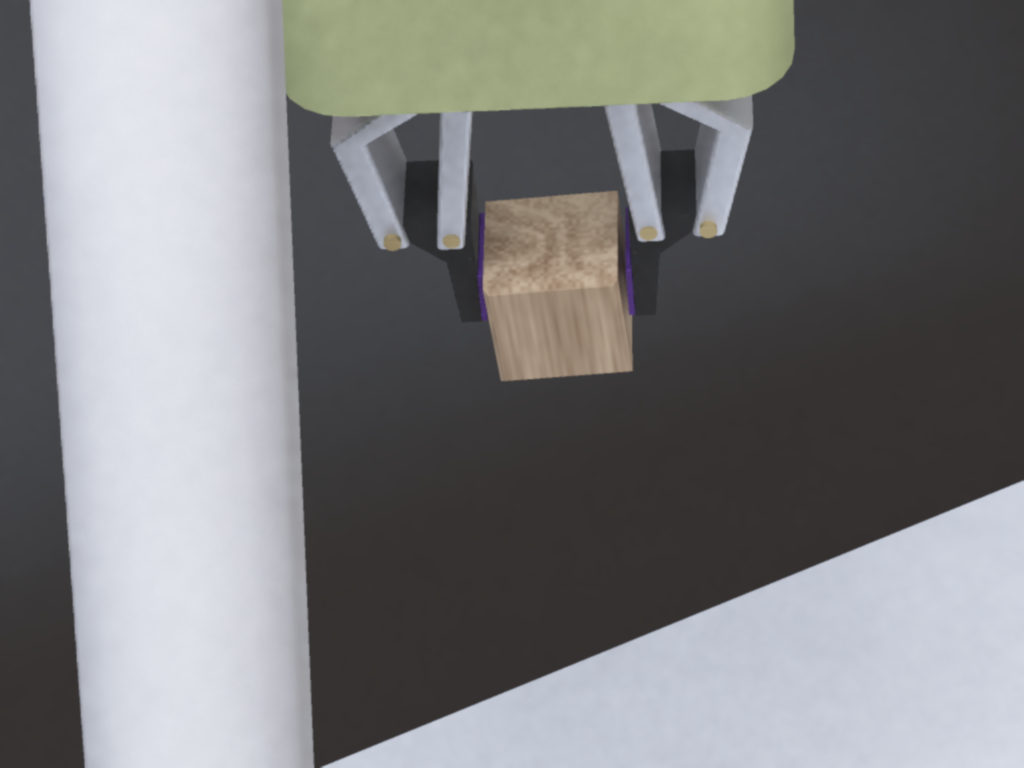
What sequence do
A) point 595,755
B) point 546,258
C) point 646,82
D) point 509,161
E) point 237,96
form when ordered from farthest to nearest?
point 509,161 > point 595,755 > point 546,258 > point 646,82 > point 237,96

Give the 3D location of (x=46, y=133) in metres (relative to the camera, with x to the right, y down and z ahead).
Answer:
(-0.080, -0.043, 0.610)

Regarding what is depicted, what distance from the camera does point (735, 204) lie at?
133.3cm

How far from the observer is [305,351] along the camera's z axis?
48.96 inches

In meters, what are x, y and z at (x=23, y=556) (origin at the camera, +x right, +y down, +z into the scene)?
(-0.166, 0.059, 1.209)

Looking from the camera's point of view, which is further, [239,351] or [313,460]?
[313,460]

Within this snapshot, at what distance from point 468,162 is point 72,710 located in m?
0.432

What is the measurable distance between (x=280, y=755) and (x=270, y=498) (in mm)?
53

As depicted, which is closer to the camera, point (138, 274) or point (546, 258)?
point (138, 274)

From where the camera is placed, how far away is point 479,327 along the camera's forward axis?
1285 mm

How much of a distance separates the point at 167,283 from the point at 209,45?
0.043m

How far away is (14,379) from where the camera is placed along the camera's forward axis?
3.865 feet

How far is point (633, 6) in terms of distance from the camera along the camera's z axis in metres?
0.825

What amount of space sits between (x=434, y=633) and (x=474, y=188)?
0.444 metres

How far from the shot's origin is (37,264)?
1165 mm

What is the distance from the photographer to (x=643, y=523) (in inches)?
54.00

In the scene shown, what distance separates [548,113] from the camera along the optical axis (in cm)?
126.4

